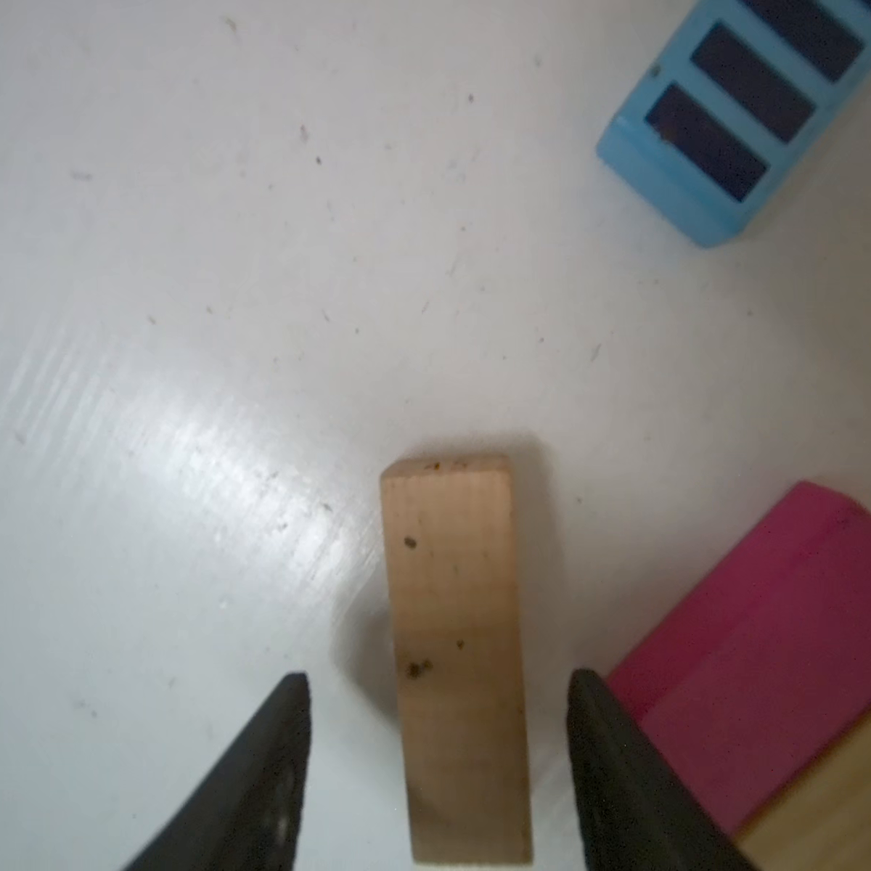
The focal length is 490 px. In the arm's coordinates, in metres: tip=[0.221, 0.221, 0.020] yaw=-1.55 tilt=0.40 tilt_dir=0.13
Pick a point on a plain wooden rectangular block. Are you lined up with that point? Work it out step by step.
Plain wooden rectangular block: at (452, 604)
Where the gripper would land: (431, 707)
Error right in the image ≈ 0.003 m
Error up in the image ≈ 0.020 m
Image right, in the arm's axes = (cos(yaw), sin(yaw)) = (cos(-1.55), sin(-1.55)) = (0.021, -1.000)
Image up, in the arm's axes = (-sin(yaw), cos(yaw)) = (1.000, 0.021)
Move = error right × image right + error up × image up = 0.003 × (0.021, -1.000) + 0.020 × (1.000, 0.021) = (0.020, -0.003) m
New position = tip + move = (0.221, 0.221) + (0.020, -0.003) = (0.241, 0.218) m
Distance to move = √(0.020² + (-0.003)²) = 0.02022 m
Lined up (within 0.02 m)? 0.02022 ≥ 0.02, so no
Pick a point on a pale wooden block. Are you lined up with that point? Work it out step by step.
Pale wooden block: at (869, 785)
Where the gripper would land: (431, 707)
Error right in the image ≈ 0.082 m
Error up in the image ≈ -0.012 m
Image right, in the arm's axes = (cos(yaw), sin(yaw)) = (cos(-1.55), sin(-1.55)) = (0.021, -1.000)
Image up, in the arm's axes = (-sin(yaw), cos(yaw)) = (1.000, 0.021)
Move = error right × image right + error up × image up = 0.082 × (0.021, -1.000) + (-0.012) × (1.000, 0.021) = (-0.010, -0.082) m
New position = tip + move = (0.221, 0.221) + (-0.010, -0.082) = (0.211, 0.139) m
Distance to move = √((-0.010)² + (-0.082)²) = 0.083 m
Lined up (within 0.02 m)? 0.083 ≥ 0.02, so no
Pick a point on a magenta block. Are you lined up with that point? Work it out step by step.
Magenta block: at (782, 640)
Where the gripper would land: (431, 707)
Error right in the image ≈ 0.065 m
Error up in the image ≈ 0.015 m
Image right, in the arm's axes = (cos(yaw), sin(yaw)) = (cos(-1.55), sin(-1.55)) = (0.021, -1.000)
Image up, in the arm's axes = (-sin(yaw), cos(yaw)) = (1.000, 0.021)
Move = error right × image right + error up × image up = 0.065 × (0.021, -1.000) + 0.015 × (1.000, 0.021) = (0.016, -0.065) m
New position = tip + move = (0.221, 0.221) + (0.016, -0.065) = (0.237, 0.156) m
Distance to move = √(0.016² + (-0.065)²) = 0.067 m
Lined up (within 0.02 m)? 0.067 ≥ 0.02, so no
